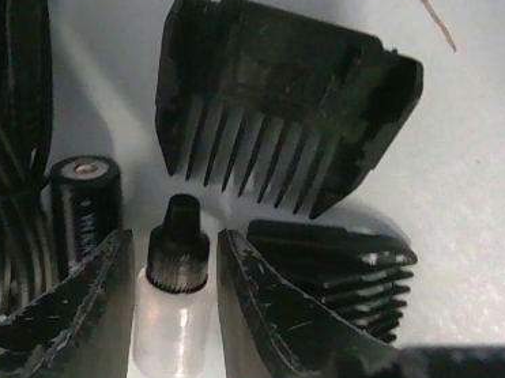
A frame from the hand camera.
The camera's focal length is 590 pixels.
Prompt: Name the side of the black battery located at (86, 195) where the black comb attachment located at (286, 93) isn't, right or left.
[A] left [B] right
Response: [A] left

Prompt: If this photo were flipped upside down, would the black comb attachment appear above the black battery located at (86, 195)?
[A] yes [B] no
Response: [B] no

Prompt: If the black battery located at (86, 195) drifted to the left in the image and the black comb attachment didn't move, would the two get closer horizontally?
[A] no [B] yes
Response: [A] no

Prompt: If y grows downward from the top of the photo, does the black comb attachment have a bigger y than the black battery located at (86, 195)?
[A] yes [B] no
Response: [B] no

